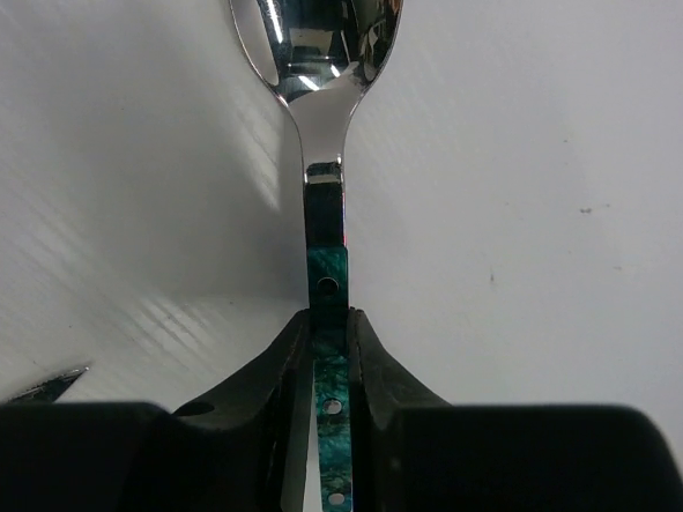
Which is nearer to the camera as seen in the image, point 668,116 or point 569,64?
point 569,64

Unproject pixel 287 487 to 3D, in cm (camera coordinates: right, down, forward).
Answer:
(-1.0, 4.1, 8.0)

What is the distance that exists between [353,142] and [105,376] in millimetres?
107

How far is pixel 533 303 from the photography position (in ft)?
0.689

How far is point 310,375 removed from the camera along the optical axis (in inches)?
4.84

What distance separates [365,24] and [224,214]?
0.214 feet

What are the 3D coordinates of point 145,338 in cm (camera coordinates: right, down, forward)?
(-6.2, 2.6, 14.4)

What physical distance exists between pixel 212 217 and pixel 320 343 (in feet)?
0.160

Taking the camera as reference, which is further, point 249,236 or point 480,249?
point 480,249

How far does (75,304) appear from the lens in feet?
0.430

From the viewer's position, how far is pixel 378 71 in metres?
0.122

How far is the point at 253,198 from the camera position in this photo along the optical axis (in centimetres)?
13.7

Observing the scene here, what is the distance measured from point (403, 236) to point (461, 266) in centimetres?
3.3

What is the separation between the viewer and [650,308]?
252 millimetres

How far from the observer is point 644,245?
0.223m

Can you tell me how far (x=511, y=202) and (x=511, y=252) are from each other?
0.077ft

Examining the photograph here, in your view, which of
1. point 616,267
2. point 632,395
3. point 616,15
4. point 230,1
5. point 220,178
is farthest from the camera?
point 632,395

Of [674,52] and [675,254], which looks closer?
[674,52]

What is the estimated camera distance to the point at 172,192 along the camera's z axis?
0.418 ft

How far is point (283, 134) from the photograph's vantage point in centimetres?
13.2

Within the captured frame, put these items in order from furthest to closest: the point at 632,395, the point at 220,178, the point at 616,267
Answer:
the point at 632,395 > the point at 616,267 > the point at 220,178

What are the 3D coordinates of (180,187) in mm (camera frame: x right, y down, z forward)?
(-45, -19, 128)

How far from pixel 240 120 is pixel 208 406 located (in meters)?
0.081
